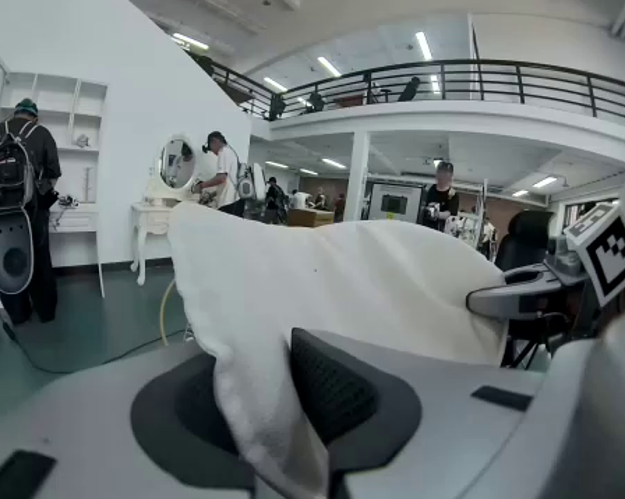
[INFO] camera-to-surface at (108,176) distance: 4.5ft
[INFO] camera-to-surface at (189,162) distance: 6.7ft
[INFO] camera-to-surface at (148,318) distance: 4.1ft
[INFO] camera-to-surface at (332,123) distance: 11.8ft
